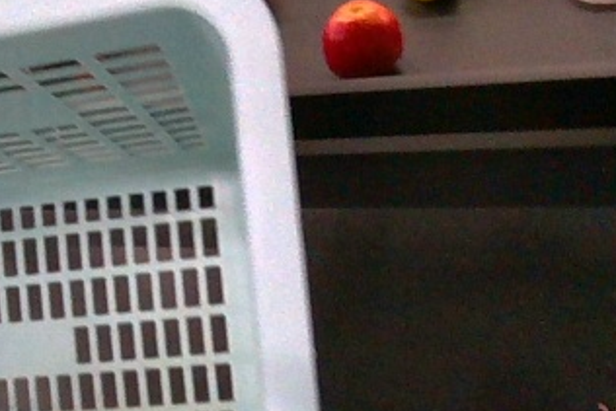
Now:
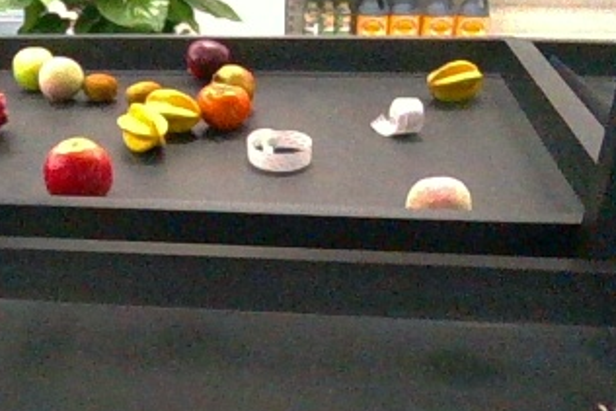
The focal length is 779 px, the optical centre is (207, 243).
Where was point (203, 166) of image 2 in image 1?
[512, 9]
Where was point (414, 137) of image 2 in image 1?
out of view
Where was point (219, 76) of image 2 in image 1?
out of view
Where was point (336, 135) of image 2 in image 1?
out of view
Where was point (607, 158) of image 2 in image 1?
out of view
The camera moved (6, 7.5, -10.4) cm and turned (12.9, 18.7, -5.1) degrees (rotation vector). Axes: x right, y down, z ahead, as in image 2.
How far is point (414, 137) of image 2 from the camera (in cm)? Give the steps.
Match in image 1: out of view, so can't triangulate
Depth by eye ≈ 121.9 cm
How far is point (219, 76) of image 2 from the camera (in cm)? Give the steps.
Match in image 1: out of view, so can't triangulate
Depth by eye ≈ 133.5 cm
